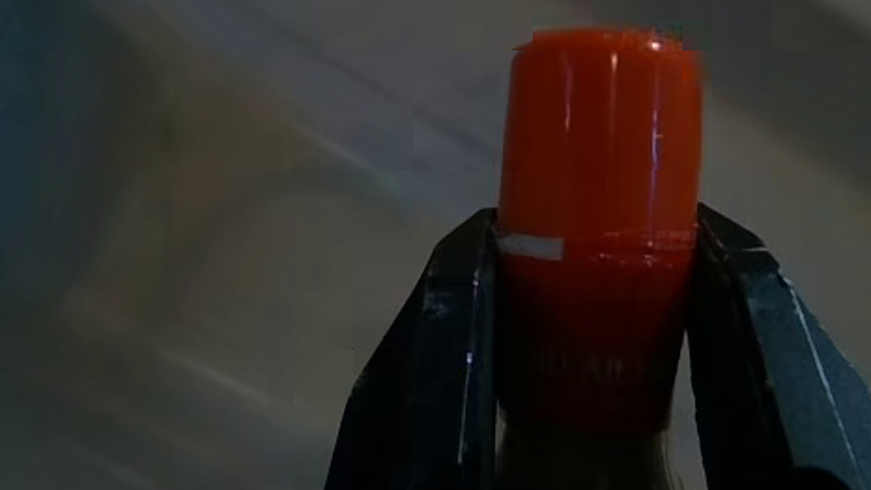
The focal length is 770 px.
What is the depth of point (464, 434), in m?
0.068
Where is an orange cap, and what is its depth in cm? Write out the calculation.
Location: (604, 103)
Edge pixels: (595, 244), (609, 31)
Apparent span = √((609 - 595)² + (244 - 31)²) = 213 px
Actual span ≈ 2.5 cm
Distance = focal length · actual span / apparent span = 770 · 2.5 / 213 = 9.0 cm
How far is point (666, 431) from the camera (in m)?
0.093
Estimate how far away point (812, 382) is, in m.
0.070
